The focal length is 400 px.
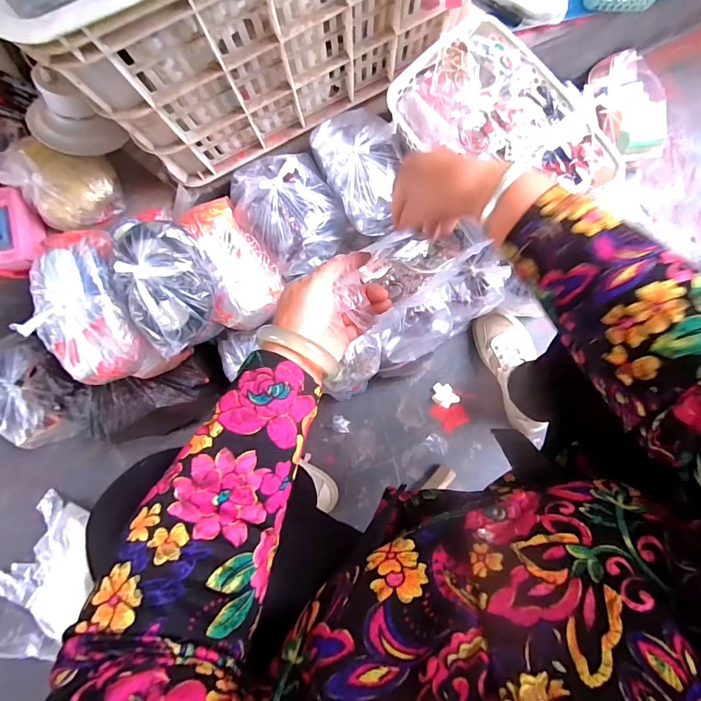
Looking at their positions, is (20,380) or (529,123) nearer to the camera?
(529,123)

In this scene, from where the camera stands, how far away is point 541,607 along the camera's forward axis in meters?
0.192

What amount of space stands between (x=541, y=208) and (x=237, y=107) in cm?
40.2

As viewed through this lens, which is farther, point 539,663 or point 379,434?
point 379,434

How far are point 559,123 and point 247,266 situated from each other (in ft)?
1.522

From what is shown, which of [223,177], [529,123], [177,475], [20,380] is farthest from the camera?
[20,380]

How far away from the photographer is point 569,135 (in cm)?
49.5

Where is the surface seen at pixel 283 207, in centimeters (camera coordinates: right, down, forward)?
(-9.0, -19.8, 54.1)

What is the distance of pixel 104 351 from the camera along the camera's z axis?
0.520m

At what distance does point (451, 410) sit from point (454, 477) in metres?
0.121

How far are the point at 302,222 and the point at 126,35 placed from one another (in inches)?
10.23

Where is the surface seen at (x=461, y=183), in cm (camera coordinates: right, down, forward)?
(8.5, -12.8, 29.1)

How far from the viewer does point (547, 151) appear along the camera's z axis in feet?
1.638

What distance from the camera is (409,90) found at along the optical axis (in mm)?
505

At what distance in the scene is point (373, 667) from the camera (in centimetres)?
20.2

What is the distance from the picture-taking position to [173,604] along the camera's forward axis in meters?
0.253

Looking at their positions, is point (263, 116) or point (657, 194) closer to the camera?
point (263, 116)

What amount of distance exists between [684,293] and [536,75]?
1.411ft

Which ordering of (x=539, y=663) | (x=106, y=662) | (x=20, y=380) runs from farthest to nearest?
(x=20, y=380), (x=106, y=662), (x=539, y=663)

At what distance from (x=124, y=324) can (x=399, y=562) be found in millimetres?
457

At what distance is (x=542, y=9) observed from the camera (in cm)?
56.8

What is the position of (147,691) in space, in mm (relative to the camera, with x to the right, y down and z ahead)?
(-105, 177, 225)

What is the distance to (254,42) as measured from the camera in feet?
1.306
